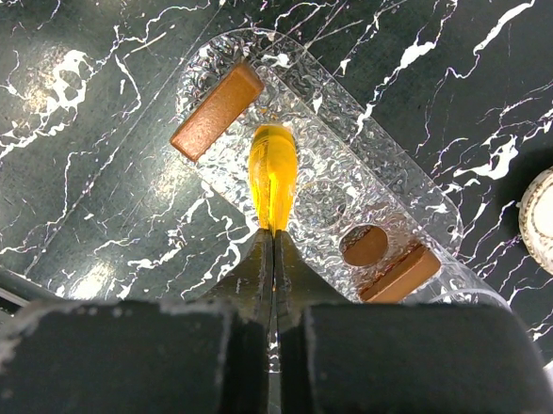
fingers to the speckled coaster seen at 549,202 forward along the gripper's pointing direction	5 inches
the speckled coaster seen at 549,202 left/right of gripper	right
